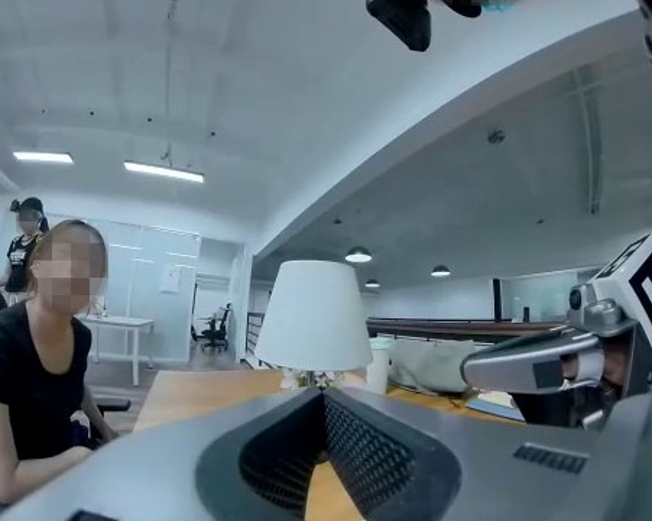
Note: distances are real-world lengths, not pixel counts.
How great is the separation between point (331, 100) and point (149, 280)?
3894 millimetres

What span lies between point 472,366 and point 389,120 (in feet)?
5.636

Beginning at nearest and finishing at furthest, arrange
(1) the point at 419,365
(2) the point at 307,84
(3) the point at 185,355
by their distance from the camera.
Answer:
(1) the point at 419,365, (2) the point at 307,84, (3) the point at 185,355

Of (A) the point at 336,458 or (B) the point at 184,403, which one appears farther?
(B) the point at 184,403

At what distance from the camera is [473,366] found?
13.4 centimetres

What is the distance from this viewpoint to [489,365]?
0.124 meters

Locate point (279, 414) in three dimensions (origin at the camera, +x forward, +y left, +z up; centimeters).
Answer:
(7.2, 1.8, -5.9)

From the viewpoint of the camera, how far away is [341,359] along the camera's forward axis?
0.293 m

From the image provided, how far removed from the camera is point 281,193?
11.237 feet

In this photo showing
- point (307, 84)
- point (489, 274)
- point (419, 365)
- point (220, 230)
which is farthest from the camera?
point (489, 274)

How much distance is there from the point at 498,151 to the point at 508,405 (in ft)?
9.667

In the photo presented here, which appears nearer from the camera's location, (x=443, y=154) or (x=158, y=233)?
(x=443, y=154)

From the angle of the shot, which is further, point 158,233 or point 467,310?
point 467,310

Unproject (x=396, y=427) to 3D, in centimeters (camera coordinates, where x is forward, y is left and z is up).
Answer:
(6.0, -2.4, -5.7)

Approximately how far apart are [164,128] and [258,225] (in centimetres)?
250.2

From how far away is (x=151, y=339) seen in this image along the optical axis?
2947 mm

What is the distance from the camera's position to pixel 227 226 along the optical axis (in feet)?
13.691

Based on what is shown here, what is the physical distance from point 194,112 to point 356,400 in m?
3.802

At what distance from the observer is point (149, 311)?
3.041 m

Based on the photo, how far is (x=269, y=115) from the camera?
2739 millimetres

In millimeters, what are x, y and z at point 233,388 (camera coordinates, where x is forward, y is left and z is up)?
(633, 316, -429)

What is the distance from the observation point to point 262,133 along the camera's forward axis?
10.018 feet

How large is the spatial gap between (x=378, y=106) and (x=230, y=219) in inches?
140.15
